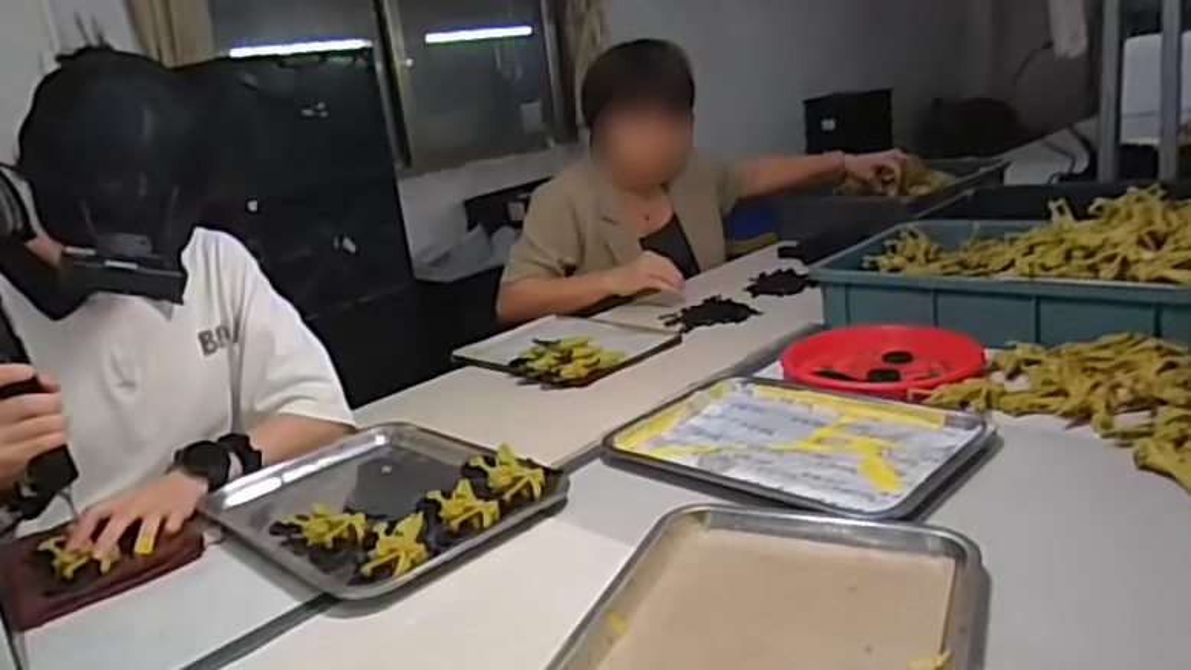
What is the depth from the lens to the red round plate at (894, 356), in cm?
113.1
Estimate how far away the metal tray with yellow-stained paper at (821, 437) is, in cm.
96.8
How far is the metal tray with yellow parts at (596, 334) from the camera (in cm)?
137.4
